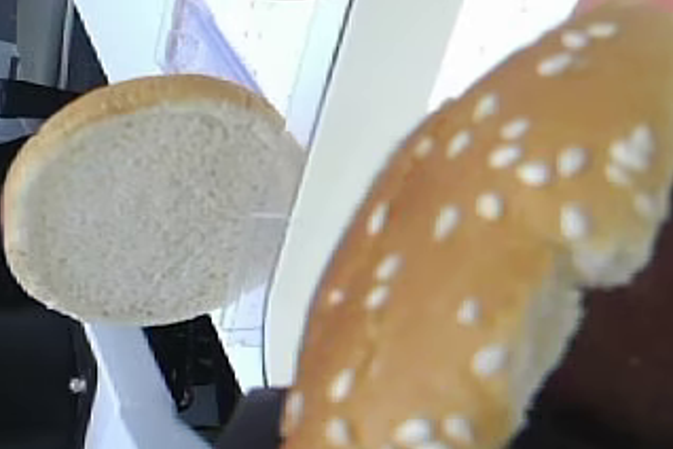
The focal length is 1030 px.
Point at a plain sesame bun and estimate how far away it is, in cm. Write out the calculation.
Location: (149, 195)
Edges: (6, 182), (284, 212)
Apparent size = sqrt((284 - 6)^2 + (212 - 182)^2) = 280 px
Physical size ≈ 7.2 cm
Distance from the camera = focal length * physical size / apparent size = 1030 * 7.2 / 280 = 26.5 cm
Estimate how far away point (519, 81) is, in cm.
8.7
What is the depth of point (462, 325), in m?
0.077
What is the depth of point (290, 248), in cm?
26.8
